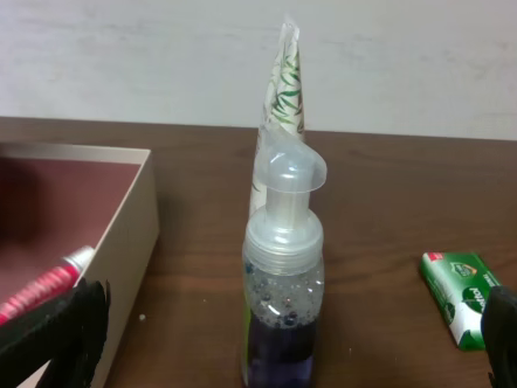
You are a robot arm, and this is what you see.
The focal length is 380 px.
> If the green packet at pixel x=459, y=277 were slid straight toward the bottle at pixel x=282, y=247, would it move right or left across the image?
A. right B. left
B
> Suppose two copies of the green packet at pixel x=459, y=277 slid sideways at the same speed in opposite directions. Which way, right or left, is the one that exits the photo first going?
A. right B. left
A
